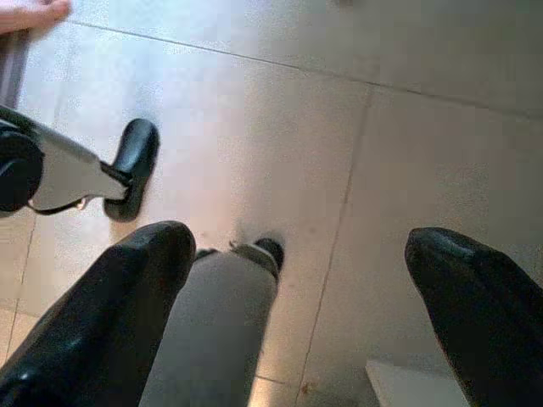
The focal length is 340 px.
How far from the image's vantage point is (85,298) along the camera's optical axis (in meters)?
0.06

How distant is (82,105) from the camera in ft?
2.04

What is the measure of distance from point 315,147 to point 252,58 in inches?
7.48

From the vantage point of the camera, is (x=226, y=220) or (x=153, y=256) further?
(x=226, y=220)

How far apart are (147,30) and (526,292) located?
2.240 ft

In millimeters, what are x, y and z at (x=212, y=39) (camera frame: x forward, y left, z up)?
(598, 105, 279)

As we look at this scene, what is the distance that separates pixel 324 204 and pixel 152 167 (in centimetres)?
31.5

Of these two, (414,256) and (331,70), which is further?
(331,70)

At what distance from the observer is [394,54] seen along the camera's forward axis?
572mm

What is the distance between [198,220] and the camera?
2.025ft

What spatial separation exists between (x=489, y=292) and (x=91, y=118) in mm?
686

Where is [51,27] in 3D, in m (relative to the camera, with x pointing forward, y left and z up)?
(0.619, 0.400, 0.310)

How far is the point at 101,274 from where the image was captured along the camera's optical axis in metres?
0.07

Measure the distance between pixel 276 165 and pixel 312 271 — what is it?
0.20 metres

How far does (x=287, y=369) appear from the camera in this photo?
2.068 feet

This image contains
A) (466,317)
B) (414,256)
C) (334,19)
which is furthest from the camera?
(334,19)

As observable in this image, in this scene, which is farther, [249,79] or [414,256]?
[249,79]

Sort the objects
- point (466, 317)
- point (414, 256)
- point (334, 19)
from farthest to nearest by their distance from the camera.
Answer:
point (334, 19), point (414, 256), point (466, 317)

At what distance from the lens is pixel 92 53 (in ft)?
2.02

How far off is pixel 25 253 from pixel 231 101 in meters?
0.49

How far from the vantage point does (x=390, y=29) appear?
57.0 centimetres

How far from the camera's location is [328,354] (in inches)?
24.47

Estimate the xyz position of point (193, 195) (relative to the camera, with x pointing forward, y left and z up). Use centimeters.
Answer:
(61.5, 14.2, 0.7)
